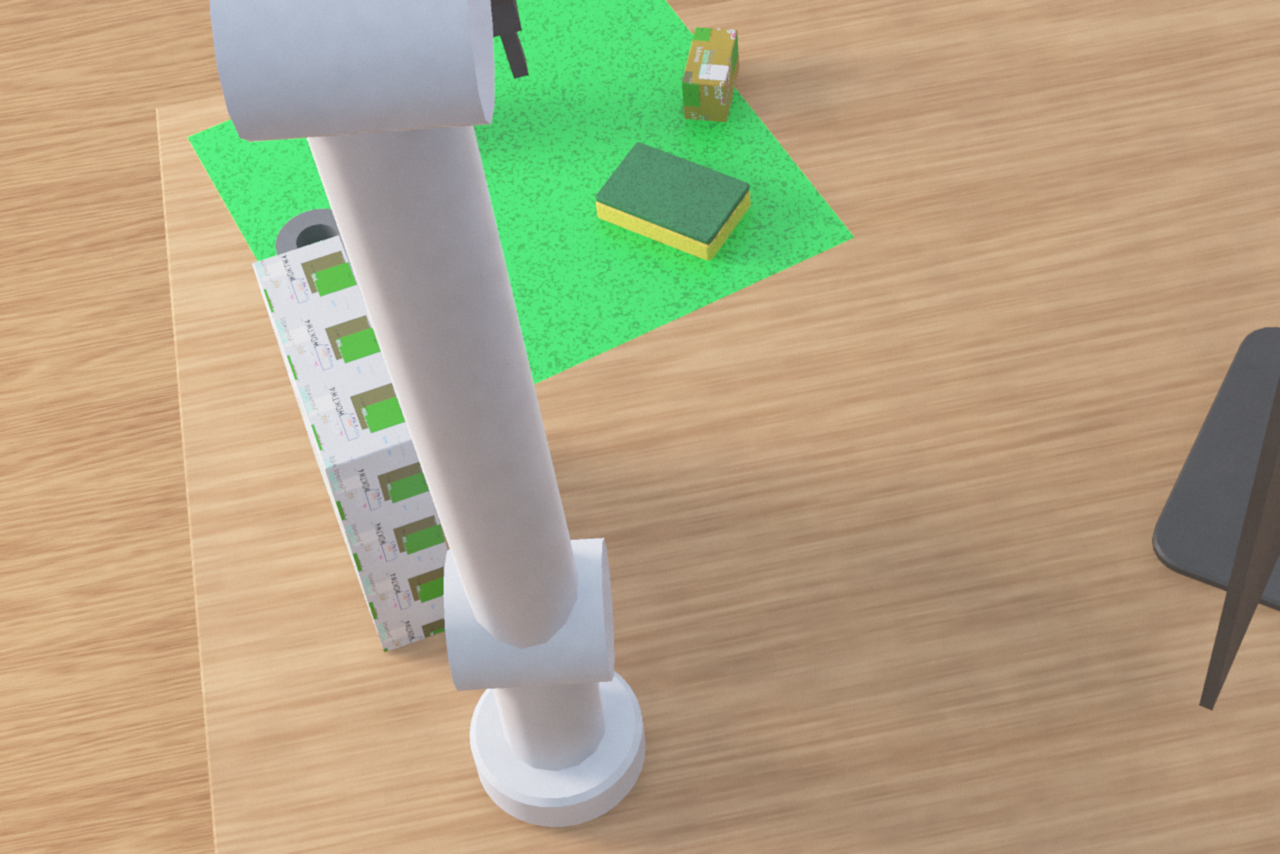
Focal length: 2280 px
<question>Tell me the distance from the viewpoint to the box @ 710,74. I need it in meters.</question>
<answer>1.74</answer>
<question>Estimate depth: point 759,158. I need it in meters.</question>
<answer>1.74</answer>
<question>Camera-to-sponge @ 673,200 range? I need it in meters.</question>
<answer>1.69</answer>
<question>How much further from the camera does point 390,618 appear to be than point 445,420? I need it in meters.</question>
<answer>0.44</answer>
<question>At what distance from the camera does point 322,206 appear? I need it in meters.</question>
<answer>1.75</answer>
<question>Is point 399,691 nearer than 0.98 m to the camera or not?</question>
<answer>No.</answer>
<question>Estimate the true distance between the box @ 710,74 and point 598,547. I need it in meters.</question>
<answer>0.56</answer>
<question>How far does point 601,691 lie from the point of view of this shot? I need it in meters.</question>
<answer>1.44</answer>
